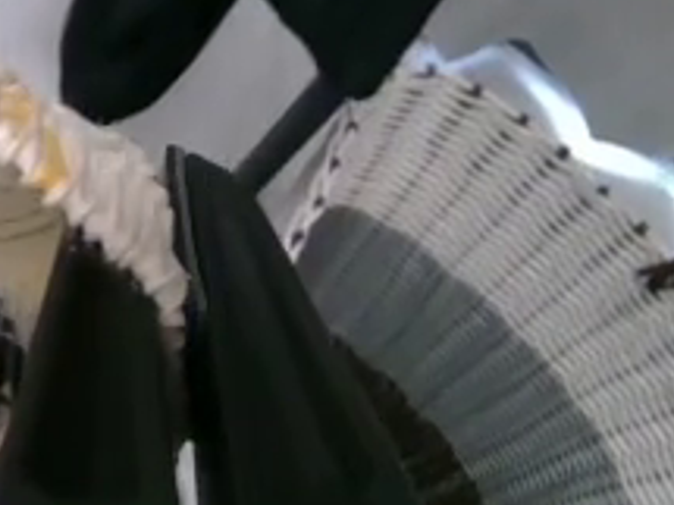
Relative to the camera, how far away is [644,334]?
0.75m

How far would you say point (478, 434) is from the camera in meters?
0.90

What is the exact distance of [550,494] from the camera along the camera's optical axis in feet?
2.83

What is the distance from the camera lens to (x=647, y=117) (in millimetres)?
1443

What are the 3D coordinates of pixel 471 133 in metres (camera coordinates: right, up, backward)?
(0.088, 0.083, -0.749)

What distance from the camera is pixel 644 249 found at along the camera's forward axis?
0.73 metres

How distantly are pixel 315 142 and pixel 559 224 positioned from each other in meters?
0.18

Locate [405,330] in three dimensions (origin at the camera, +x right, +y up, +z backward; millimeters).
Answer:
(52, -64, -891)

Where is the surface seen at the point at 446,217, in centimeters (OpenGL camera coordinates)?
(7.6, 2.7, -80.3)

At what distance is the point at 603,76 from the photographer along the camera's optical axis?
1.42 meters

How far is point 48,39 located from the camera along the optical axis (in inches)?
43.28

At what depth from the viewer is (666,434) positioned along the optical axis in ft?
2.52

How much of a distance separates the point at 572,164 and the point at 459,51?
0.73 meters

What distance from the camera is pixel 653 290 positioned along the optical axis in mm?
731
